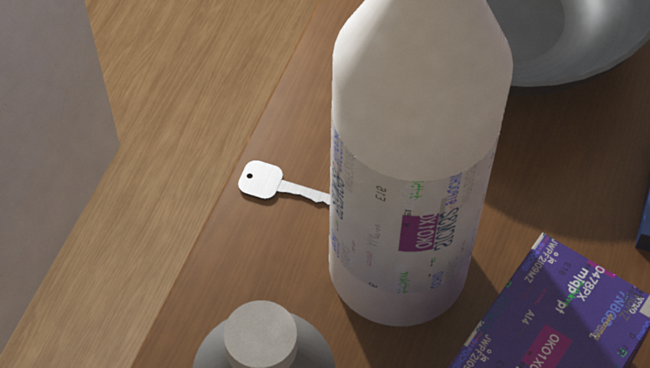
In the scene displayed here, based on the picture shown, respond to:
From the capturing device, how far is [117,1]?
1688 millimetres

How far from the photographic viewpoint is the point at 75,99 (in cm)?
139.1

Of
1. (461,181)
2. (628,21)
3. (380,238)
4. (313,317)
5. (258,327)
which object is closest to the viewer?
(258,327)

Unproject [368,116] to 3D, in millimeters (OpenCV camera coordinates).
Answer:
(18, -27, 520)

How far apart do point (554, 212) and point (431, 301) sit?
0.337 ft

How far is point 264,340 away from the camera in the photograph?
1.696 feet

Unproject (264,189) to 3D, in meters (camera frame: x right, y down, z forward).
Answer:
(-0.034, 0.003, 0.715)

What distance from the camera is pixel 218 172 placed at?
5.093 feet

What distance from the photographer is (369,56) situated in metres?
0.51

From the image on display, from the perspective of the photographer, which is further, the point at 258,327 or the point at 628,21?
the point at 628,21

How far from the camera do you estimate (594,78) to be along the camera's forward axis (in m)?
0.70

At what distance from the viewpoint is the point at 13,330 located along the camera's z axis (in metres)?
1.44

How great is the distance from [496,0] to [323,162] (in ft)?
0.52

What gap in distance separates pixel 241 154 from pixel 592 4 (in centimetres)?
23.5

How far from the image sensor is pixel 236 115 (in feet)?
5.24

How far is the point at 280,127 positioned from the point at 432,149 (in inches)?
8.93

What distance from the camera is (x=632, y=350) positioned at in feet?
1.94

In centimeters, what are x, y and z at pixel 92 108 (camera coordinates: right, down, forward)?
(-26.5, -8.6, 144.6)

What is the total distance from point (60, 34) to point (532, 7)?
2.152ft

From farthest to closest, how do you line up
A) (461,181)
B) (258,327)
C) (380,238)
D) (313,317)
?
(313,317) → (380,238) → (461,181) → (258,327)

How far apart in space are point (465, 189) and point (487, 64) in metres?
0.08

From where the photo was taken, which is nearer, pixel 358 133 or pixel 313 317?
pixel 358 133
